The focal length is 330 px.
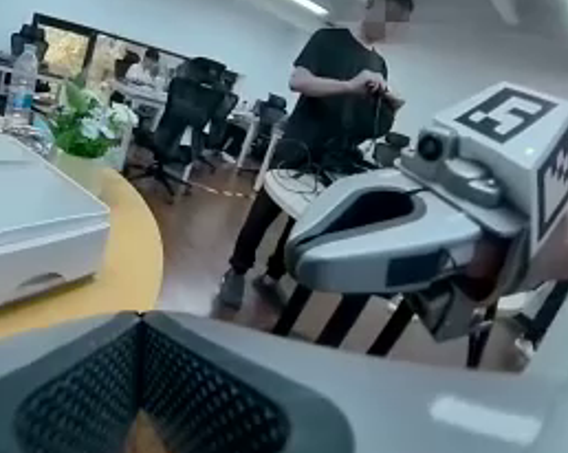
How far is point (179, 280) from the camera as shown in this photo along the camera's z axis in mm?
1802

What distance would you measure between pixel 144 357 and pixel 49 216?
0.239 meters

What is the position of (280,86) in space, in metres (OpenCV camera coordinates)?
(0.049, -1.971, 4.712)

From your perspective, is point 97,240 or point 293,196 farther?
point 293,196

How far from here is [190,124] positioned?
2477 millimetres

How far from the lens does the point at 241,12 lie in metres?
3.961

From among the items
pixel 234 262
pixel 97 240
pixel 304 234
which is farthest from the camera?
pixel 234 262

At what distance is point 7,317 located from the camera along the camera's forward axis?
0.233 metres

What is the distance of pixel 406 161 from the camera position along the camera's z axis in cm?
24.9

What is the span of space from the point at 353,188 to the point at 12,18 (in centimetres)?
443.3

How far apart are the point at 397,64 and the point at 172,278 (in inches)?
149.50

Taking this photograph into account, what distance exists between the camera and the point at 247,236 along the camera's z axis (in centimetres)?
173.7

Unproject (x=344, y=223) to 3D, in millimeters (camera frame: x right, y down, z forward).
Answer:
(38, -2, 227)

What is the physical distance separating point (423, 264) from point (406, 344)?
2261mm

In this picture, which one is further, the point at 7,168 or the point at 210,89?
the point at 210,89

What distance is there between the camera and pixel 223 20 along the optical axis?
3.894 metres

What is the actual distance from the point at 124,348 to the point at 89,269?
0.893 feet

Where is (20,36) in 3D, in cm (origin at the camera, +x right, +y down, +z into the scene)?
(-270.7, -204.3, 240.9)

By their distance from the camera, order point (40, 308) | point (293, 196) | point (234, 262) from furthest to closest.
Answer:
point (234, 262) > point (293, 196) > point (40, 308)

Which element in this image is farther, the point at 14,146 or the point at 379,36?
the point at 379,36

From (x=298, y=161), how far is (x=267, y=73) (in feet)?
11.707

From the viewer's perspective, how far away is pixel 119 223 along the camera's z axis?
0.483 meters

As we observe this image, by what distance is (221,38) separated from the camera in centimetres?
398.0
